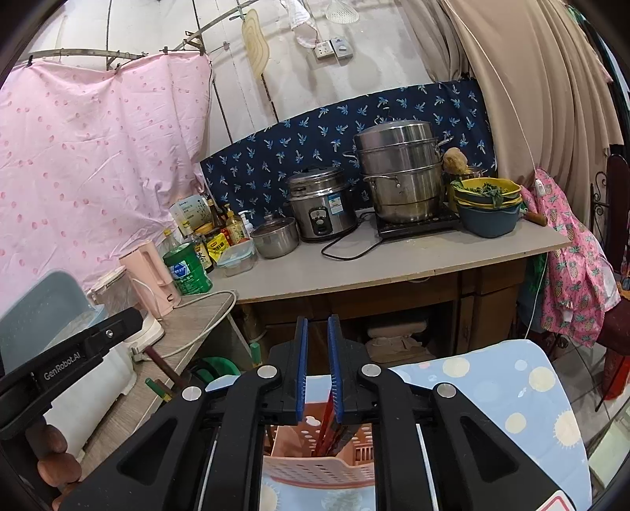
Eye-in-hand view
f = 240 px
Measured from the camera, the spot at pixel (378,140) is 65.2 cm away.
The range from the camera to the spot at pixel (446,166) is 74.4 cm.
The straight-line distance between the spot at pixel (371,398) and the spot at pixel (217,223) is 116.4 cm.
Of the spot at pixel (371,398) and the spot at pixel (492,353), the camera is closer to the spot at pixel (371,398).
